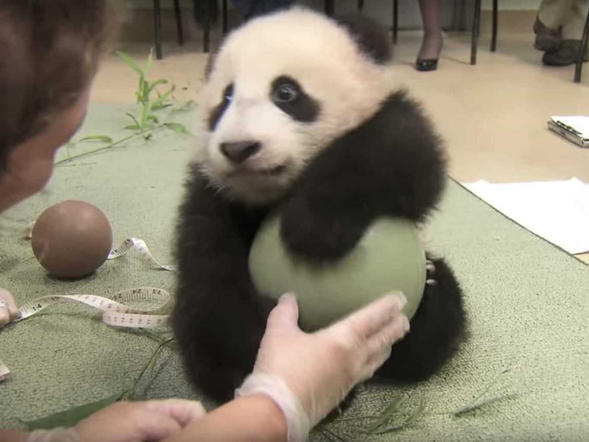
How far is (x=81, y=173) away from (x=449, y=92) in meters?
1.67

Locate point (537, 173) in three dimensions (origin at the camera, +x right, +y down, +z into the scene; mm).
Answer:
(692, -135, 1986)

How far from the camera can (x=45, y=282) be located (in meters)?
1.36

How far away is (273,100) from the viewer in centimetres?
86

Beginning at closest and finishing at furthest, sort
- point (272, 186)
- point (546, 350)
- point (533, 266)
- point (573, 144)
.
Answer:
point (272, 186), point (546, 350), point (533, 266), point (573, 144)

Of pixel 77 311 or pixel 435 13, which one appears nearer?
pixel 77 311

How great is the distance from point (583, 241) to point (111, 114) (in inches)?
72.2

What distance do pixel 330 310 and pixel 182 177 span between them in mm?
1234

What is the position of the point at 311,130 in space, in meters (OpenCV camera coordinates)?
(0.02, -0.11, 0.86)

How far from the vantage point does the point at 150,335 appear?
1.15 m

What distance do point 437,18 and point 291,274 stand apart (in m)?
3.10

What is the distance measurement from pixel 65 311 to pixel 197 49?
10.3 feet

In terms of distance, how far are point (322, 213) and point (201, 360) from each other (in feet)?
0.86

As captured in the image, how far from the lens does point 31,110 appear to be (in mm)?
607

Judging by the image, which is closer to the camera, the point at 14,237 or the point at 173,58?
the point at 14,237

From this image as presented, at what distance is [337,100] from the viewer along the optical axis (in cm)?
87

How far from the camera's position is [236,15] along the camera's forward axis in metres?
4.43

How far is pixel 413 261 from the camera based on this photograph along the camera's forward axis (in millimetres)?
852

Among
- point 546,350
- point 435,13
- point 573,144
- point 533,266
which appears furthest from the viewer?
point 435,13

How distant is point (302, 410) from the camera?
2.41ft

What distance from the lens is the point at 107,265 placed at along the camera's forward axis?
4.69ft

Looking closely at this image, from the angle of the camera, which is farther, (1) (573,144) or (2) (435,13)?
(2) (435,13)

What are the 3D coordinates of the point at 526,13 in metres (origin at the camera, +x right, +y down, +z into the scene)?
(1.63, -1.45, 4.88)
